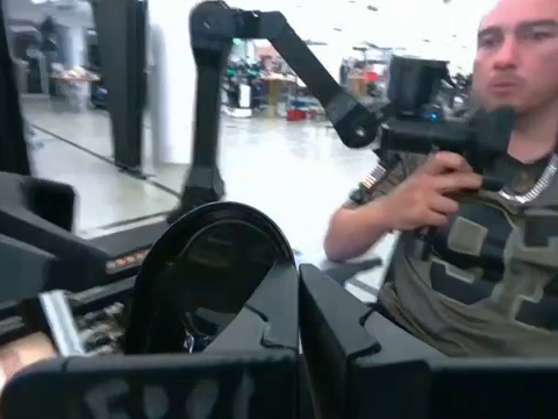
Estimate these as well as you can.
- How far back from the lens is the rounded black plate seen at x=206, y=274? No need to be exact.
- 12 centimetres
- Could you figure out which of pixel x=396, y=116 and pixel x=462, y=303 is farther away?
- pixel x=462, y=303
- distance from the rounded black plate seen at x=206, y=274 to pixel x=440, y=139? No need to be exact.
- 37 centimetres
